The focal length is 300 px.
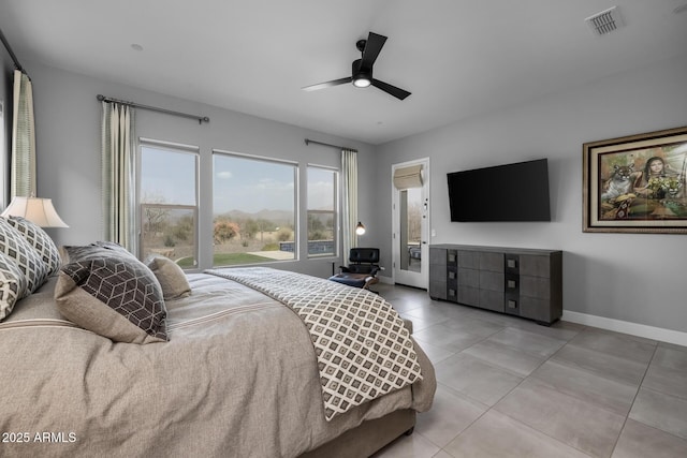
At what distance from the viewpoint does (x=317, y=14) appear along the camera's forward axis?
2.41 m

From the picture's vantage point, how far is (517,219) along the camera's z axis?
409 cm

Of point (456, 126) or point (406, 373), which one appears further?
point (456, 126)

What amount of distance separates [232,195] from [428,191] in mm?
3317

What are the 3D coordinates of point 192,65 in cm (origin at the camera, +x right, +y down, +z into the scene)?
(-159, -172, 317)

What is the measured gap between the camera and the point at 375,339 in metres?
1.52

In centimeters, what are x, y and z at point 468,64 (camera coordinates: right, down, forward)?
(132, -173, 316)

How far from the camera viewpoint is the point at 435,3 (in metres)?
2.29

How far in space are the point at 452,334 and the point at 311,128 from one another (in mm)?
3889

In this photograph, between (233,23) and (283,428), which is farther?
(233,23)

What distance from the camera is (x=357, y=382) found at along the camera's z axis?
4.53 ft

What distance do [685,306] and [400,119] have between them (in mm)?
3980

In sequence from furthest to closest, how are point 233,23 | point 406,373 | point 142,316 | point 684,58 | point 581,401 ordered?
1. point 684,58
2. point 233,23
3. point 581,401
4. point 406,373
5. point 142,316

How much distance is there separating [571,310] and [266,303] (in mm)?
3945

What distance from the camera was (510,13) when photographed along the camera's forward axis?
239 cm

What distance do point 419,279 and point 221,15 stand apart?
4.78 metres

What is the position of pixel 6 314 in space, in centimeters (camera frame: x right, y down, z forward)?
(-112, 29, 100)

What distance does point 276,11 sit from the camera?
2379mm

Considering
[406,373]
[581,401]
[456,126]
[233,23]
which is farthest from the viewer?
[456,126]

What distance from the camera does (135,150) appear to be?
363 cm

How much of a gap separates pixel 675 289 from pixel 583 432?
2.43m

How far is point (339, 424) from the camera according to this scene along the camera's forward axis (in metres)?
1.34

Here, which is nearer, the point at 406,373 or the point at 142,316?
the point at 142,316
